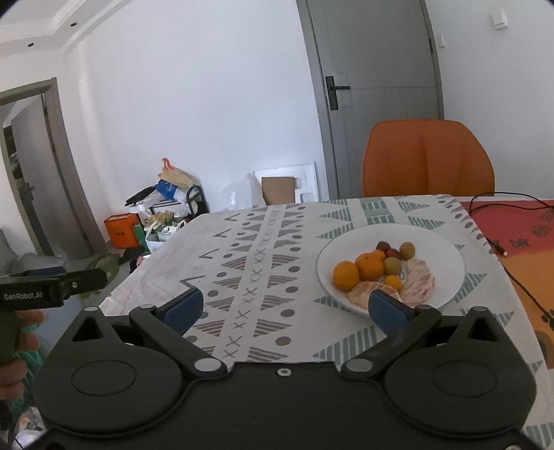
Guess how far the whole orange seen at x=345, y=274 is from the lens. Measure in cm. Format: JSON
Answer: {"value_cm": 31.8}
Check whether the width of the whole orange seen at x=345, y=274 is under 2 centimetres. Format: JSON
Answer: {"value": false}
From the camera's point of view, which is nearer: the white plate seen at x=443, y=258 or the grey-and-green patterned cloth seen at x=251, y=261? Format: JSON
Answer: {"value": "white plate"}
